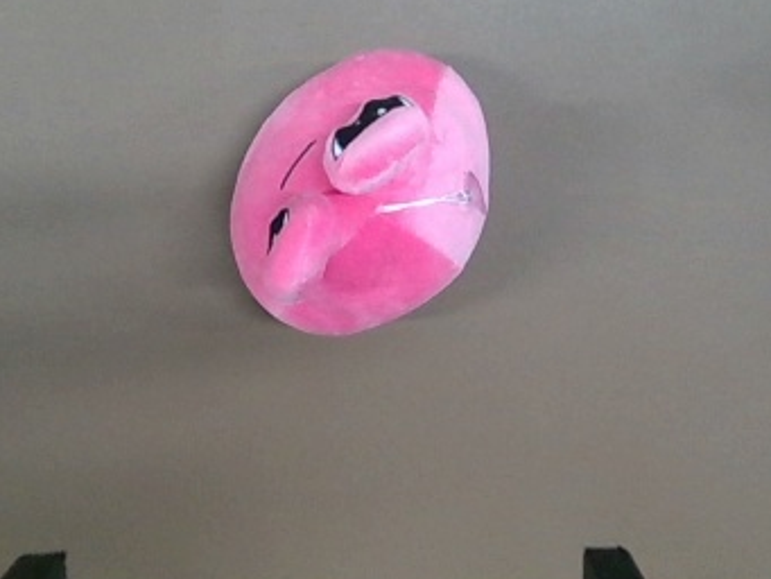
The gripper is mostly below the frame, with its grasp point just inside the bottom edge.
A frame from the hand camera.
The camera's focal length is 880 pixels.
wrist-cam end effector alignment to the pink toy at x=360, y=191: Right 0.001 meters, up 0.053 meters
the pink toy at x=360, y=191 along-axis distance ahead of gripper: 0.305 meters
